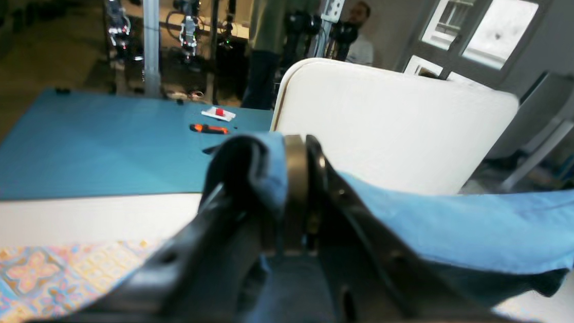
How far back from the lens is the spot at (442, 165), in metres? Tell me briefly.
I'd say 0.862 m.
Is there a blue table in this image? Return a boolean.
True
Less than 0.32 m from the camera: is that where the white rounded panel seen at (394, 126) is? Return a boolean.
False
